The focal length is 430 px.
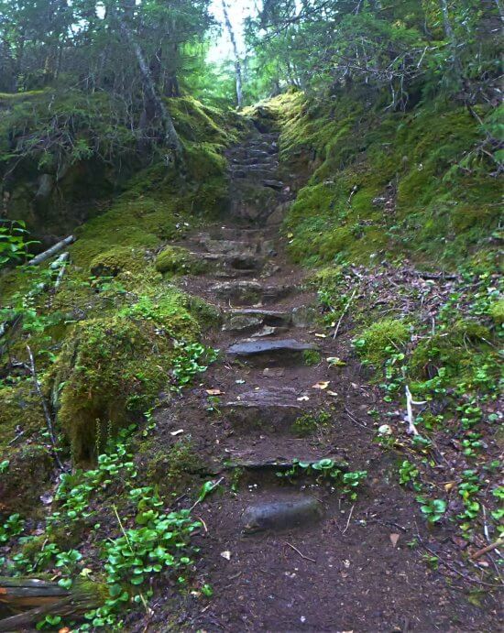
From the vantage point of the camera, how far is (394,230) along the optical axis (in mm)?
6918

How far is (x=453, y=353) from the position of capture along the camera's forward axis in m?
4.32

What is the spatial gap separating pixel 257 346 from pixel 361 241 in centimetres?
289

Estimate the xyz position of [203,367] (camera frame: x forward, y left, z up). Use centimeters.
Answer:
(501, 56, -60)

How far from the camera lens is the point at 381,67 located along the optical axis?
846cm

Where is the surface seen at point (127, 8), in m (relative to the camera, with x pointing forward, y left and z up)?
(9.23, 2.67, 6.62)

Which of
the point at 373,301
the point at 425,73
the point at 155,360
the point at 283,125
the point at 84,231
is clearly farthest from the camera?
the point at 283,125

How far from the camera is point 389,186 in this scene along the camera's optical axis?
26.0 ft

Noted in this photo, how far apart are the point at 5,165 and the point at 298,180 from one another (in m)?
6.80

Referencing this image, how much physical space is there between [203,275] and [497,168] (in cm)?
487

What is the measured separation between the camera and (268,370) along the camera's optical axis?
533 cm

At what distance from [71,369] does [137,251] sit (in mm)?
4216

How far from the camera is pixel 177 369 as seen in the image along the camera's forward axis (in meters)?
4.93

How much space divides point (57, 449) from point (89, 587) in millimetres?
1767

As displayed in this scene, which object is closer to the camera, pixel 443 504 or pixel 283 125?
pixel 443 504

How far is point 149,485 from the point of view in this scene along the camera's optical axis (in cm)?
361

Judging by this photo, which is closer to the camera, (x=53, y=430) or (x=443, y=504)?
(x=443, y=504)

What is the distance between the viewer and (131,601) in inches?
110

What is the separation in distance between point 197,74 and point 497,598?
1265 centimetres

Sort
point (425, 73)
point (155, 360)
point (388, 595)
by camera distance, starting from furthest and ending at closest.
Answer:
1. point (425, 73)
2. point (155, 360)
3. point (388, 595)

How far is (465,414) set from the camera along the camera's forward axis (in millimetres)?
3844

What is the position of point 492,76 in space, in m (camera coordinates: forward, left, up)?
(7.23, -4.05, 4.04)

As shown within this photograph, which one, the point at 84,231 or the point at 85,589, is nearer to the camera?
the point at 85,589
